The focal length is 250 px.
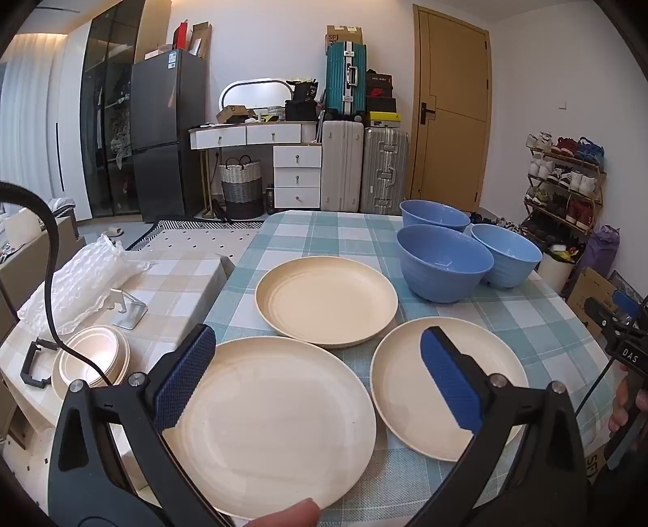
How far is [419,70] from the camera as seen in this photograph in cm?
229.6

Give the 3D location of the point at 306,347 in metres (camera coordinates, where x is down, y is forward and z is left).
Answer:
(0.135, 0.302, 0.012)

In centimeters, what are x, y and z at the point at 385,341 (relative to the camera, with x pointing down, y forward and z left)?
(12.9, 29.9, -9.4)

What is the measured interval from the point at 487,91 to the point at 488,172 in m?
1.294

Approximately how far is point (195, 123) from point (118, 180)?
1.317 m

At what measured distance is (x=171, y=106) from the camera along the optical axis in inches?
71.31

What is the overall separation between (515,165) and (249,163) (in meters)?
3.489

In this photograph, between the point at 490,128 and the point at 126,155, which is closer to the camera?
the point at 126,155

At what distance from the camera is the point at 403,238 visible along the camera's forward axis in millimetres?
474

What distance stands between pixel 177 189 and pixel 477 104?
400.4cm

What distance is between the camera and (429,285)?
1.294 ft

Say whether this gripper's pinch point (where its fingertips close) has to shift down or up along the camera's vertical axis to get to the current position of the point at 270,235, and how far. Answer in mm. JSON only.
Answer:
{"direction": "up", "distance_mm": 63}

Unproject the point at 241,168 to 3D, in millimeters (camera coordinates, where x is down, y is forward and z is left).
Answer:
(-825, 2419, 794)

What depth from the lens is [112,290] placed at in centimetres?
43.6

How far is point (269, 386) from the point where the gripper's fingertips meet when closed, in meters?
0.198

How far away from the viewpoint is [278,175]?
2.507 metres

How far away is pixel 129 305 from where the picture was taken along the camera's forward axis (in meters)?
0.490

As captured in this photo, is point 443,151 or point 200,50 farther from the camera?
point 443,151

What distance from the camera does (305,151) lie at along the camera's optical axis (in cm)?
238.5

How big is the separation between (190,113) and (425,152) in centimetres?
291.3

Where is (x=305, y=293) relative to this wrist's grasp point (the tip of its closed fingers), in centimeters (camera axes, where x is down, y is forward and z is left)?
(5.5, 32.1, 1.9)

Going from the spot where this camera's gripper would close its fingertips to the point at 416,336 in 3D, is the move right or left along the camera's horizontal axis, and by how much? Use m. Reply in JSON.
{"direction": "right", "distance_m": 0.151}

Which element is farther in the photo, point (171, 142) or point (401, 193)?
point (401, 193)

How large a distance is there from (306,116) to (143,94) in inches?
71.69

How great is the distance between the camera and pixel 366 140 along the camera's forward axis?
2263mm
